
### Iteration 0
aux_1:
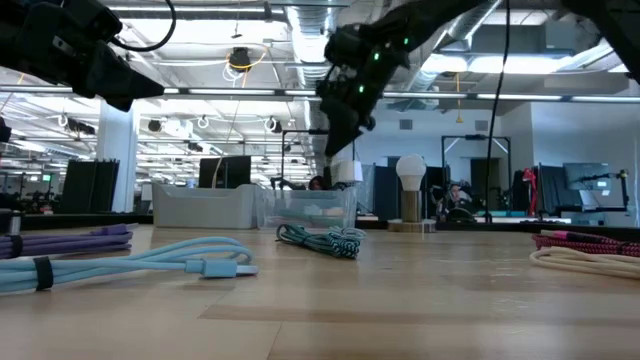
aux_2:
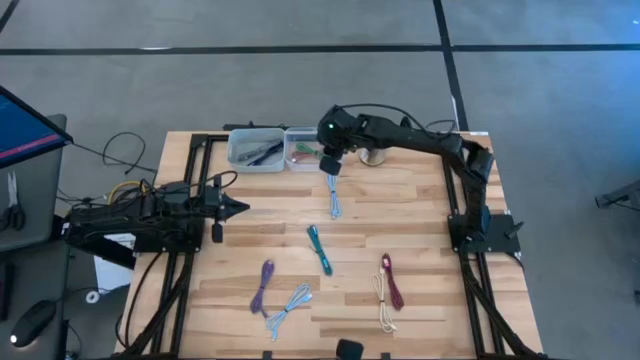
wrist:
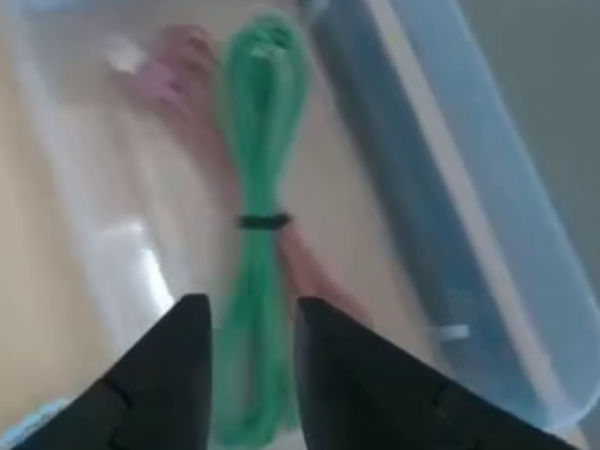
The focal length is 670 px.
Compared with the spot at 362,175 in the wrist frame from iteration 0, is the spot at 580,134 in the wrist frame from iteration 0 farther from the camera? Yes.

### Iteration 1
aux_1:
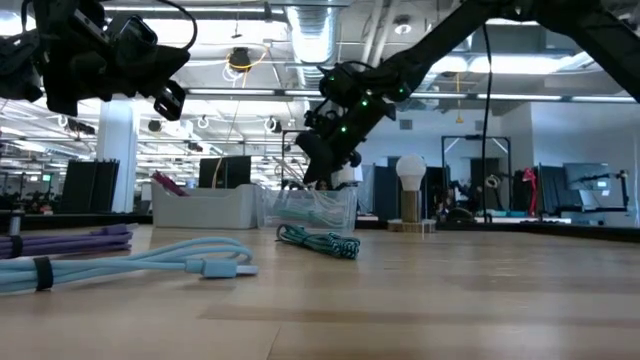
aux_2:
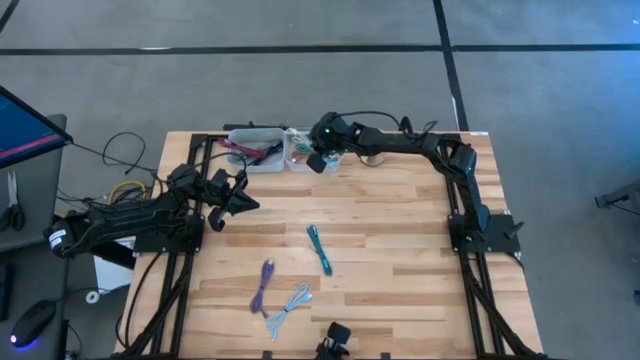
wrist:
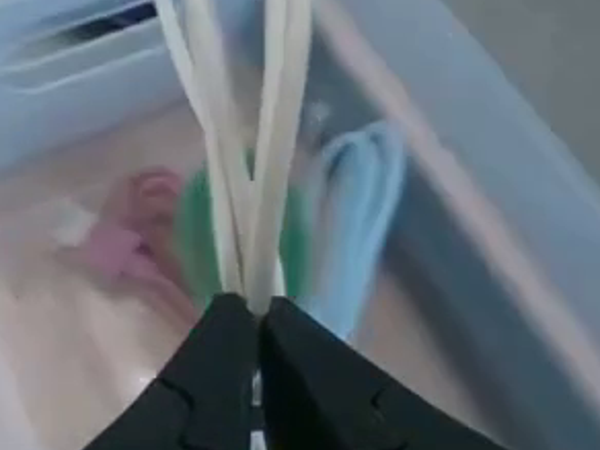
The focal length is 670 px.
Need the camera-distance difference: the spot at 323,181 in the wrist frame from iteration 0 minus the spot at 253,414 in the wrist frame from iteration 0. 4.4 centimeters.
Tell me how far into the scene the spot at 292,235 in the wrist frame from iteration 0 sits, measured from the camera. 26.1 centimeters.
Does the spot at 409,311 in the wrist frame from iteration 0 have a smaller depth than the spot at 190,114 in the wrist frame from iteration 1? No.
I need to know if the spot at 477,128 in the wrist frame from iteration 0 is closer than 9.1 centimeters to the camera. No.
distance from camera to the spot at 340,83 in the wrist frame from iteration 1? 20.9 centimeters.
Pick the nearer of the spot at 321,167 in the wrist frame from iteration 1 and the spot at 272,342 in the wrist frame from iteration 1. The spot at 272,342 in the wrist frame from iteration 1.
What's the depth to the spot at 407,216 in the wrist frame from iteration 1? 20.5 centimeters.
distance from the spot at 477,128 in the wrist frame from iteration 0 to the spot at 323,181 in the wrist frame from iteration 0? 7.0 centimeters.
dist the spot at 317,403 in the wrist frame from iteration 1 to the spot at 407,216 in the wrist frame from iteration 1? 13.7 centimeters.
